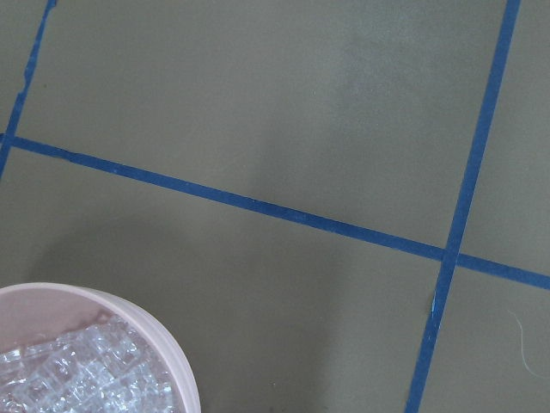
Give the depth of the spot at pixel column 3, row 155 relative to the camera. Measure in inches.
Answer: 14.5 in.
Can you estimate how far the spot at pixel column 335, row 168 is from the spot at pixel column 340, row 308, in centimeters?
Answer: 11.3 cm.
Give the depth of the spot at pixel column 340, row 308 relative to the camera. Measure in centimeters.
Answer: 31.8 cm.
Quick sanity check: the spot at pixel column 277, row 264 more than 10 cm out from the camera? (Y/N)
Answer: Y.
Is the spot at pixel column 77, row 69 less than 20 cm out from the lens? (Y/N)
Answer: N.
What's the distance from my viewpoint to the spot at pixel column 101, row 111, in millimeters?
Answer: 359 mm.
